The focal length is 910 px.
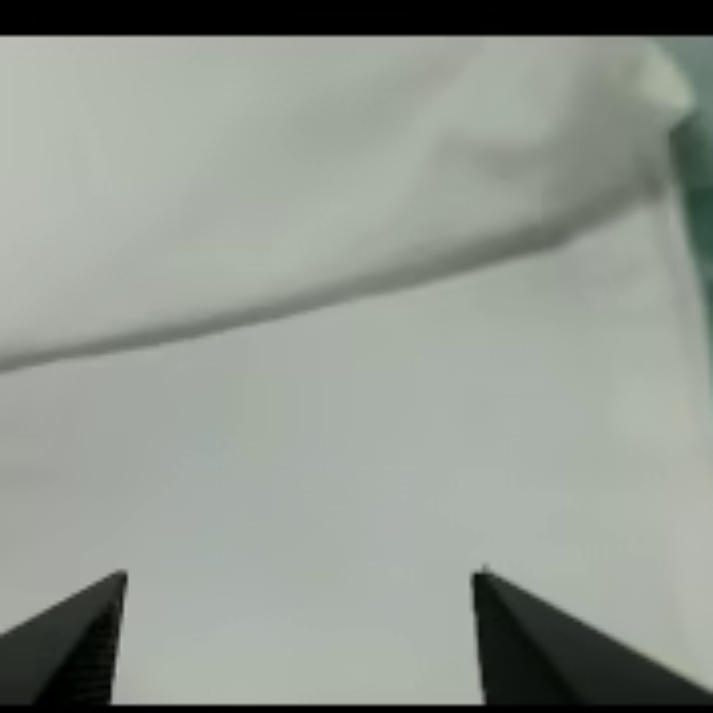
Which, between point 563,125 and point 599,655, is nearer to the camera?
point 599,655

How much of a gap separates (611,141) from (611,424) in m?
0.067

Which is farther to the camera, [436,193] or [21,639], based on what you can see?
[436,193]

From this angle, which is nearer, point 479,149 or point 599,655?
point 599,655

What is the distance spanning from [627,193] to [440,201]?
50 mm

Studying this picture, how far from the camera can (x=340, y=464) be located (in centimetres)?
29.5

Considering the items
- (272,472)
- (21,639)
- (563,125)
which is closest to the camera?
(21,639)

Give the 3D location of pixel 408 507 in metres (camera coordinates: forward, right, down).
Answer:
(0.282, 0.016, 0.047)

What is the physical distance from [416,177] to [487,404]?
2.52 inches

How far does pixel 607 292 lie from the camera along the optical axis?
222 millimetres

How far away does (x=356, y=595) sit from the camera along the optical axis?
1.013 ft

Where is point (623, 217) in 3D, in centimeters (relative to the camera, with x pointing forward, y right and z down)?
(21.5, 6.0, -3.1)

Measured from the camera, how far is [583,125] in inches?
8.48

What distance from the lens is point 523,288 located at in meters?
0.236

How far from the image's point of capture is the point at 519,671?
0.548 feet

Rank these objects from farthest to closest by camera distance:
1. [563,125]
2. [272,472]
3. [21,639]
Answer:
[272,472] → [563,125] → [21,639]

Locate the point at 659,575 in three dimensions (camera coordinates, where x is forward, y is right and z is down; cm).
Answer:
(23.4, 7.6, 5.6)

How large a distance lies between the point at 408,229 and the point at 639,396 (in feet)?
0.248

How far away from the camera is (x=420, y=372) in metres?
0.264

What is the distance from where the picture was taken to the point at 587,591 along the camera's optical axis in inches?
9.79

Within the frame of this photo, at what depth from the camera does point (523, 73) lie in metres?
0.221

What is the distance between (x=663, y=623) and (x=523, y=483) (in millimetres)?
50

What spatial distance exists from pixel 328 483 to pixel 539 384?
0.090 meters
